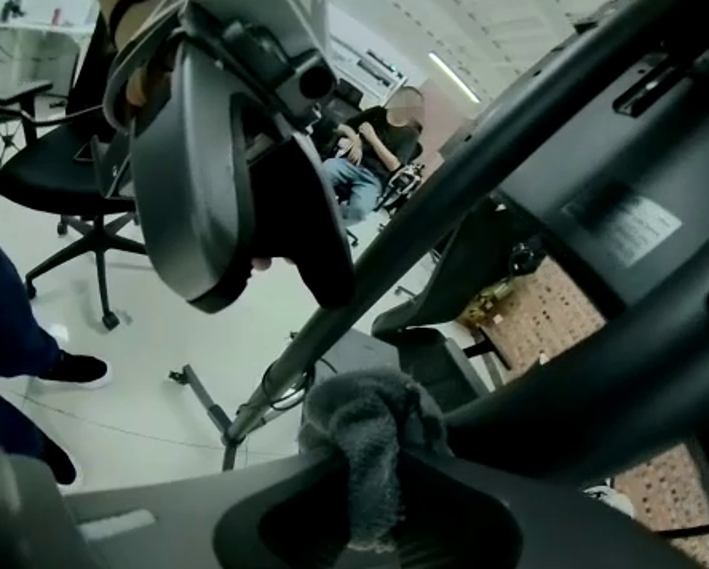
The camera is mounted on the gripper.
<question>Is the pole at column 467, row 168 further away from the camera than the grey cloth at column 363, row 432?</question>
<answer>yes</answer>
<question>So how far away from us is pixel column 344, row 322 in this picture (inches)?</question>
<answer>12.1 inches</answer>
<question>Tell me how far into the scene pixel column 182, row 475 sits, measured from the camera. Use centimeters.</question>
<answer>51.7 centimeters</answer>
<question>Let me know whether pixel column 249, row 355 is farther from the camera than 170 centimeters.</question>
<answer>no</answer>
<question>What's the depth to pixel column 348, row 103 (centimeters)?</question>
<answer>224.0 centimeters</answer>
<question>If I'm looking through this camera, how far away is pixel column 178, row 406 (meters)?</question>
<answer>0.664 meters</answer>
